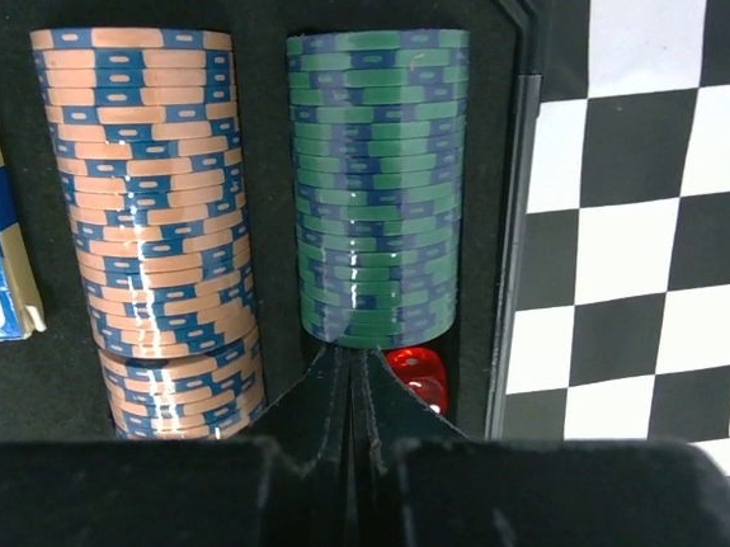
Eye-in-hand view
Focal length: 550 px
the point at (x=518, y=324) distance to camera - 20.8 centimetres.
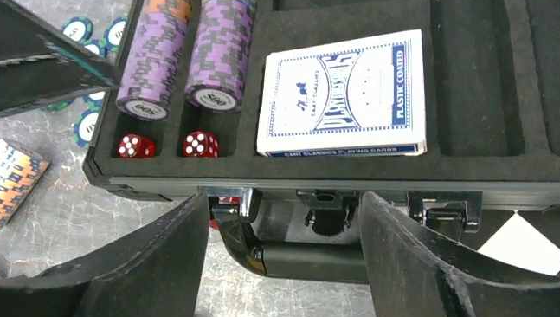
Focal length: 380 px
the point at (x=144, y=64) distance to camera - 24.8 centimetres.
